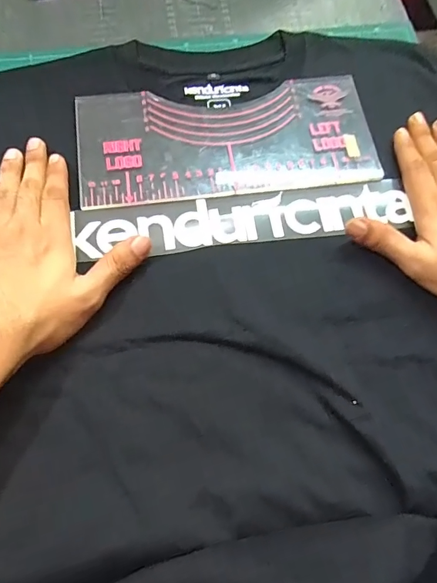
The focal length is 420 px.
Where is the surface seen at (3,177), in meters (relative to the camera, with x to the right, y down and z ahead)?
(-0.174, -0.092, 0.343)

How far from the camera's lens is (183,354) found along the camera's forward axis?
30.5cm

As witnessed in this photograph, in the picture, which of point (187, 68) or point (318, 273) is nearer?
point (318, 273)

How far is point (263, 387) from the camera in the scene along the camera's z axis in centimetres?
29.8

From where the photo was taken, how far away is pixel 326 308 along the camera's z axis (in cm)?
32.8

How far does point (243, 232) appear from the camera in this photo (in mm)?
344

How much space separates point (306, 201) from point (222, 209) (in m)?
0.07

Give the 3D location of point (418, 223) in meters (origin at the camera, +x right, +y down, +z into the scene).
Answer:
(0.160, -0.054, 0.339)

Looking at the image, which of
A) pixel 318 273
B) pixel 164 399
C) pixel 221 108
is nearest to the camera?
pixel 164 399

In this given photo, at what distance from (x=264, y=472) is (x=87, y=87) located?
35.6 centimetres

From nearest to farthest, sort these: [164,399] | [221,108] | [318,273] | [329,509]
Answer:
1. [329,509]
2. [164,399]
3. [318,273]
4. [221,108]

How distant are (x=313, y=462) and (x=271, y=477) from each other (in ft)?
0.10

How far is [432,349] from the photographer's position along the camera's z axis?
317mm

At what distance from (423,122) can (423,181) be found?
68 millimetres

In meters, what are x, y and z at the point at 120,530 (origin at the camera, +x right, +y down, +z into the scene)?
(-0.062, 0.151, 0.266)

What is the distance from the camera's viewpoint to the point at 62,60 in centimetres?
40.3

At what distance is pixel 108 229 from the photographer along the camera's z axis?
1.110 feet

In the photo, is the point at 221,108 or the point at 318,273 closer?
the point at 318,273

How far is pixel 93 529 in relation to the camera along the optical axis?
0.876ft

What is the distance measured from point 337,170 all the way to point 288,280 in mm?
115

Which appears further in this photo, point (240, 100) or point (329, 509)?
point (240, 100)

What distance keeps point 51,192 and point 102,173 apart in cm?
4.6

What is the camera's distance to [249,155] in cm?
36.8
